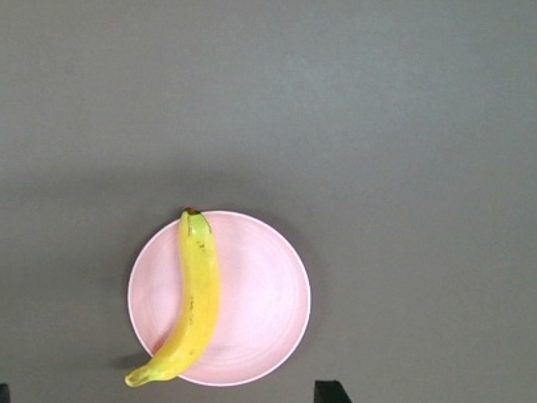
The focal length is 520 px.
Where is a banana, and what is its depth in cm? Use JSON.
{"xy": [191, 334], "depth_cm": 53.3}
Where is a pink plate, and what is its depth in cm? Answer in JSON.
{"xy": [265, 302], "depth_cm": 56.8}
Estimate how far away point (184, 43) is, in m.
0.541
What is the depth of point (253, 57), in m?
0.538
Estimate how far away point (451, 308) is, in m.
0.561
